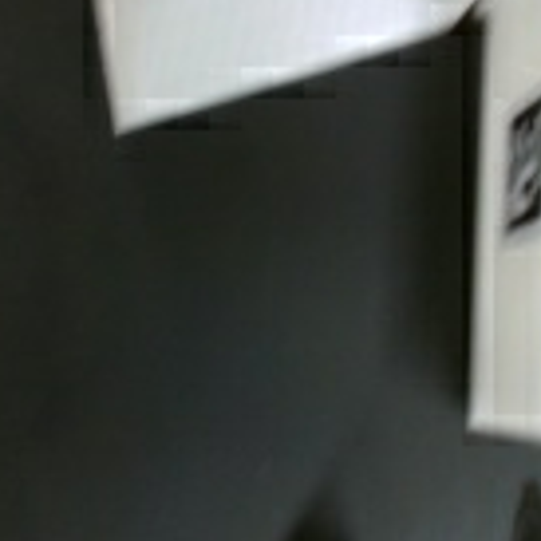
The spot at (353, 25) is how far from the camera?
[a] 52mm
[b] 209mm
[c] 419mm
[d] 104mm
[b]
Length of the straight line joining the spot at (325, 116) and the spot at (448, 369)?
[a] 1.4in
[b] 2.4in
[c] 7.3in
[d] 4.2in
[b]
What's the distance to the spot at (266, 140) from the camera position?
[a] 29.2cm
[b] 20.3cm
[b]
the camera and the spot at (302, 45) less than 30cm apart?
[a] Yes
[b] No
[a]
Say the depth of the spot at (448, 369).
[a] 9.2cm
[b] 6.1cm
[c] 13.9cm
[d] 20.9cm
[d]
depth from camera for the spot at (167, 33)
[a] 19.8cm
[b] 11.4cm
[a]
